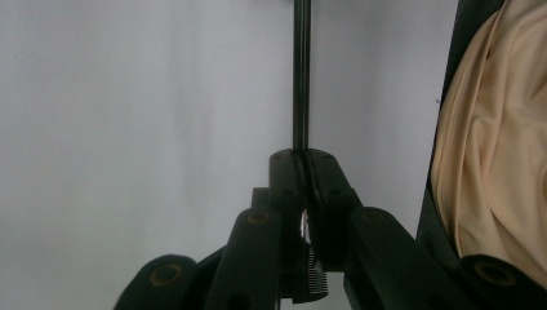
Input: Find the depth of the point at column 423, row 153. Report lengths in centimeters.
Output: Roughly 19.6 centimeters from the viewpoint.
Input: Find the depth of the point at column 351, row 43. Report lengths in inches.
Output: It's roughly 7.4 inches from the lens.
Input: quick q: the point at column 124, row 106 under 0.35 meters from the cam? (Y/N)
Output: Y.
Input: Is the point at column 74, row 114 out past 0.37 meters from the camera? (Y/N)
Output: N.
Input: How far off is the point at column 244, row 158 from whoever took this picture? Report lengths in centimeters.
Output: 18.1 centimeters, roughly.
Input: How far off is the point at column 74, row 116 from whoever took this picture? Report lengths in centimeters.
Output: It's 16.9 centimeters away.
